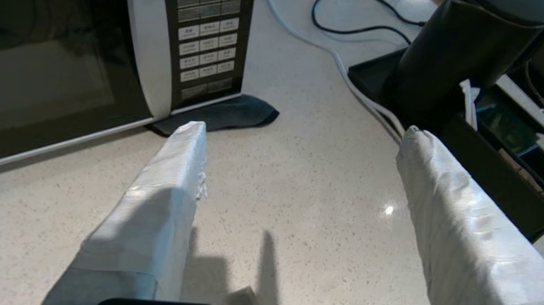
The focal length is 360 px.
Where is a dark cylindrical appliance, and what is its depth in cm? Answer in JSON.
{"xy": [495, 12], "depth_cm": 38.9}
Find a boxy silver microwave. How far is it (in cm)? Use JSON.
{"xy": [72, 44], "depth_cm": 31.2}
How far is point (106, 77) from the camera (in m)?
0.352
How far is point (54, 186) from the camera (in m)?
0.427
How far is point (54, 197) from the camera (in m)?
0.419
